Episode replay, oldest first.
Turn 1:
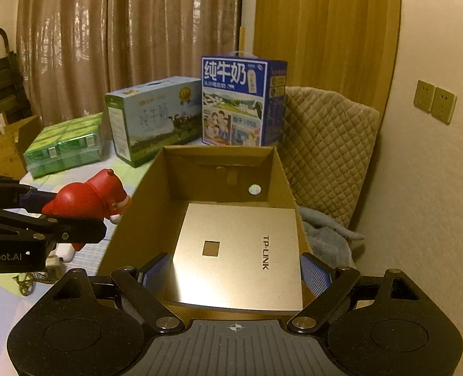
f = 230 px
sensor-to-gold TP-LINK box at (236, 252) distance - 140 mm.
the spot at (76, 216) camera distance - 142 mm.
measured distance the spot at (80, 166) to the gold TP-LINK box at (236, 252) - 673 mm.
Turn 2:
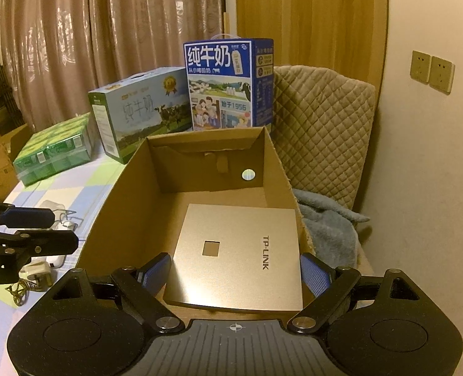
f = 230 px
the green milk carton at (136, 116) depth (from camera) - 551 mm.
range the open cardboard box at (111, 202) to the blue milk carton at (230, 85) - 402 mm.
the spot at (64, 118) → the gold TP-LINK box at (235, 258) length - 1940 mm.
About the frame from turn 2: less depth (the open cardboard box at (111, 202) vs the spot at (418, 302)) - The spot at (418, 302).
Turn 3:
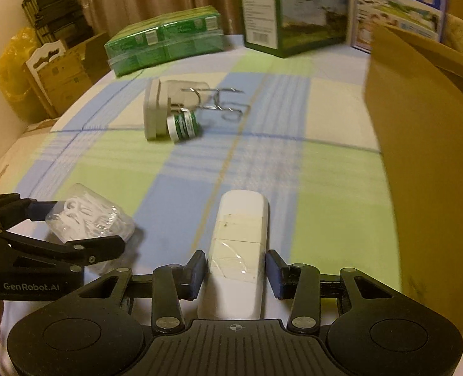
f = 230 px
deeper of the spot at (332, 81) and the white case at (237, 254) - The spot at (332, 81).
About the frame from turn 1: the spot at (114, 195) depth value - 173 mm.
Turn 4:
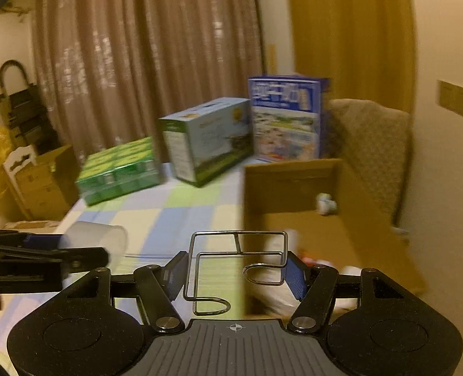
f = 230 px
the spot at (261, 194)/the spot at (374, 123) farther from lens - The spot at (374, 123).
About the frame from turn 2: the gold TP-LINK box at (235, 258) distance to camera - 137 mm.
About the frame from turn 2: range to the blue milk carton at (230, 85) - 524 mm.
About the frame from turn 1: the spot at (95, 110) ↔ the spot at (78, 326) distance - 1853 mm.
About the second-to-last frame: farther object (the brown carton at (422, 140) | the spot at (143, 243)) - The spot at (143, 243).
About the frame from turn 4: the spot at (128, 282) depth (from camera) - 82 mm.
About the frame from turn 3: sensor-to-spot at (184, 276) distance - 99 mm.
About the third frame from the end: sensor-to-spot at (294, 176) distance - 751 mm.
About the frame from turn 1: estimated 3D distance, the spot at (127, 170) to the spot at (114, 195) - 466 mm.
